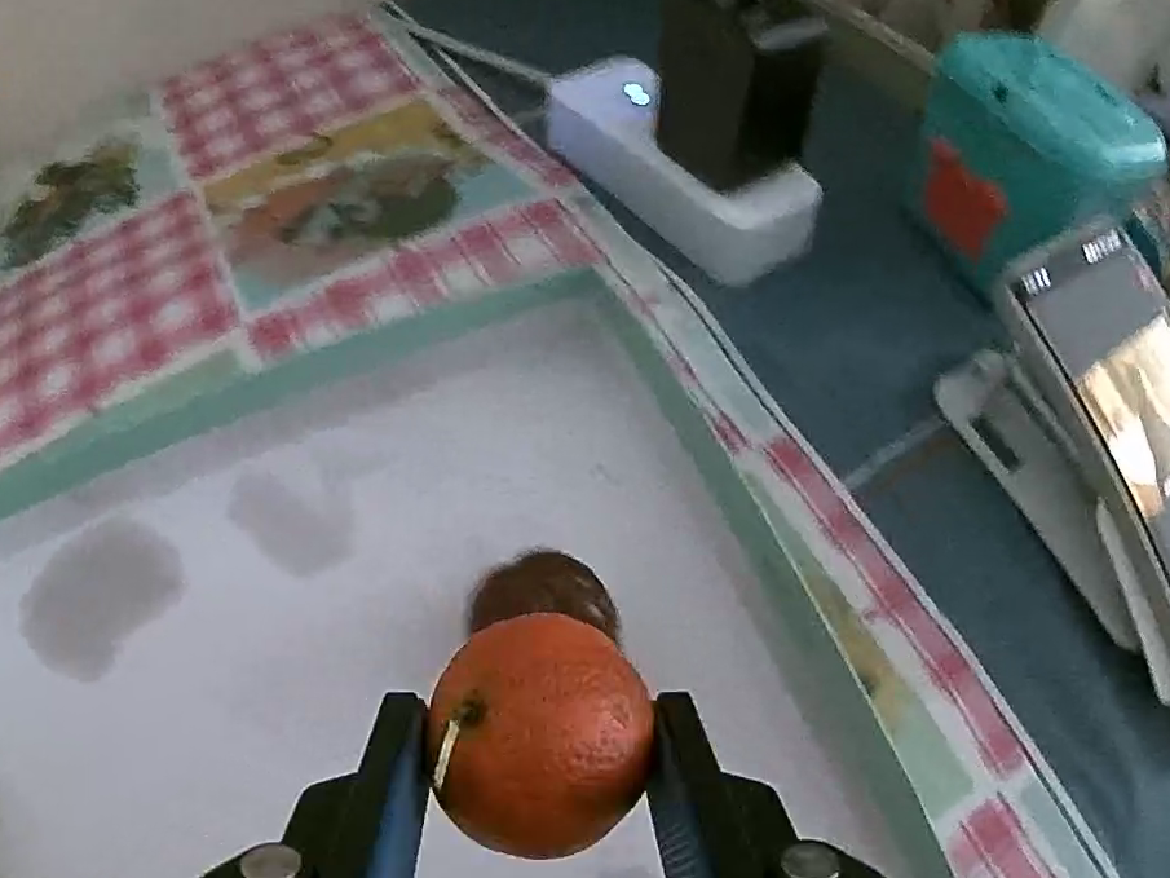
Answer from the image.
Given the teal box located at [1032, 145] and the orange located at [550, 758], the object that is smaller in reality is the orange.
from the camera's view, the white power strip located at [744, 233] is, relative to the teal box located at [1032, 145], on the left.
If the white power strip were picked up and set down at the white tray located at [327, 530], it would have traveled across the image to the left.
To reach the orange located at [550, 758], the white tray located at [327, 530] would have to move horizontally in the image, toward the right.
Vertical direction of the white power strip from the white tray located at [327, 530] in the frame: up
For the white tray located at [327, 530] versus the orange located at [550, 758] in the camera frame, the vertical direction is up.
